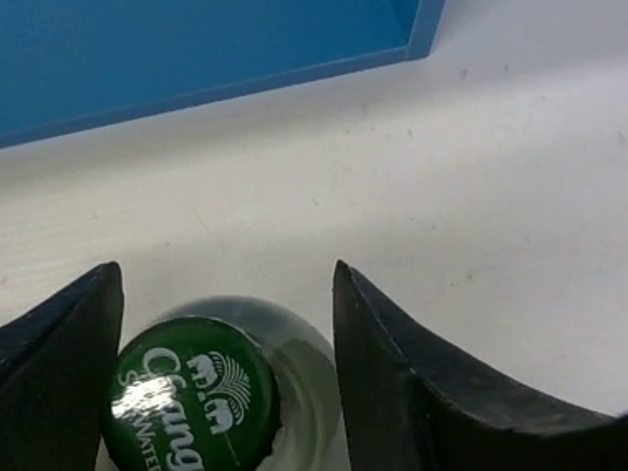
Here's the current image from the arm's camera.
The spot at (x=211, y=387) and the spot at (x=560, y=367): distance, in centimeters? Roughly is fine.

21 centimetres.

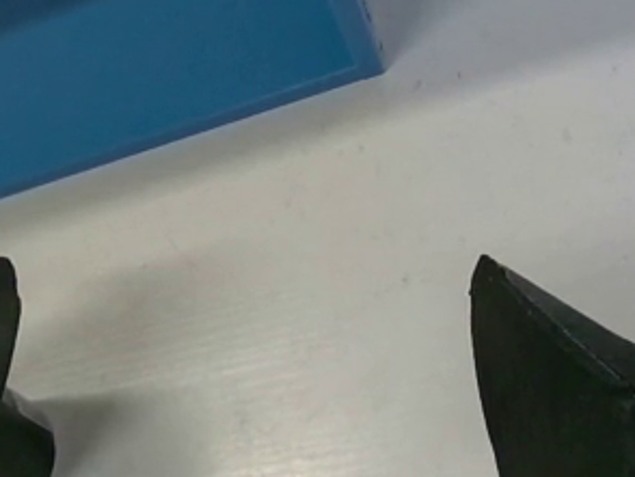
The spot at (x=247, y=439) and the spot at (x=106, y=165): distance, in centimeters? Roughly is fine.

17 centimetres.

